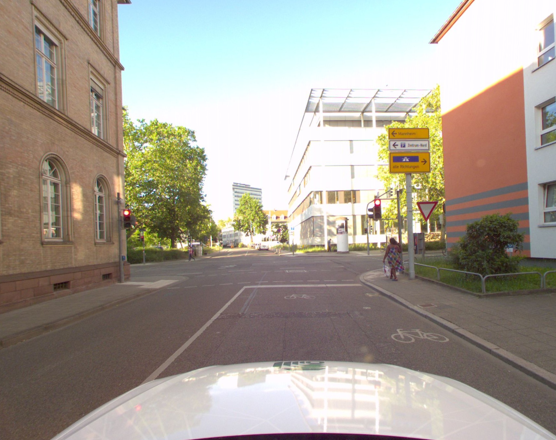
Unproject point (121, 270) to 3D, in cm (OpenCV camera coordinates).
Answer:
(-688, 226, 1424)

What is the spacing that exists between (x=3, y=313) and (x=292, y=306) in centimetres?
707

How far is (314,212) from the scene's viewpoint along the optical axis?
47.0 m

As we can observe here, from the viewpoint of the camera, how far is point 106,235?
14.1 metres

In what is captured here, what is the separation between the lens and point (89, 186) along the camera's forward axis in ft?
41.8

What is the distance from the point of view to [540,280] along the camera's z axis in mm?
7262

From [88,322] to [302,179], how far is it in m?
52.7

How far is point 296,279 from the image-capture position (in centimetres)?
1296

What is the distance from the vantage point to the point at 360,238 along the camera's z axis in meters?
47.0

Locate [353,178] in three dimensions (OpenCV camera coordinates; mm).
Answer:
(11561, -6129, 47684)

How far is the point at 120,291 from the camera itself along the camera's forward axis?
11.5 meters

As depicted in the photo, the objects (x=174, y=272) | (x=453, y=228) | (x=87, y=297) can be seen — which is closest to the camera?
(x=87, y=297)

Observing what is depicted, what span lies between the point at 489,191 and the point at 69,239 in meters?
16.7

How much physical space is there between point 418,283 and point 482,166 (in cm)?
754

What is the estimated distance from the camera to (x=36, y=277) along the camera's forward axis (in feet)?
30.4

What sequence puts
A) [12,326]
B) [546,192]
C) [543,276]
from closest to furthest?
[12,326] → [543,276] → [546,192]

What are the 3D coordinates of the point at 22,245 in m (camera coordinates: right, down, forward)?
(-6.98, 0.71, 9.02)

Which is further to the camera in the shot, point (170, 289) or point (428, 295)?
point (170, 289)

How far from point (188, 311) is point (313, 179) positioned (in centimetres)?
4139

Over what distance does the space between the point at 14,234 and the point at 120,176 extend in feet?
22.8

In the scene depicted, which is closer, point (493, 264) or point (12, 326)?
point (12, 326)

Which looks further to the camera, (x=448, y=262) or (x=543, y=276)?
(x=448, y=262)

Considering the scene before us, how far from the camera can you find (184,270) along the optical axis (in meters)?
20.5
